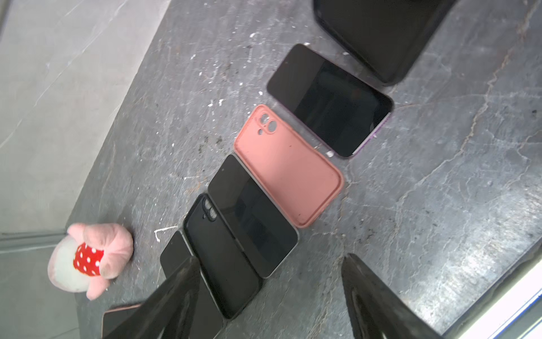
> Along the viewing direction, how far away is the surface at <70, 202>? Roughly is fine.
24 inches from the camera.
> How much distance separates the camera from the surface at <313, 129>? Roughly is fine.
Maybe 9 inches.
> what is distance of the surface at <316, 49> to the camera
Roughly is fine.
I'd say 10 inches.
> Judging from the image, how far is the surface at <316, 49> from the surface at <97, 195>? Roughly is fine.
Best guess: 25 inches.
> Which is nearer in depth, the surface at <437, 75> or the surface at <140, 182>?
The surface at <437, 75> is nearer.
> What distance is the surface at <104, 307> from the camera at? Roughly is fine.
The surface at <104, 307> sits about 16 inches away.
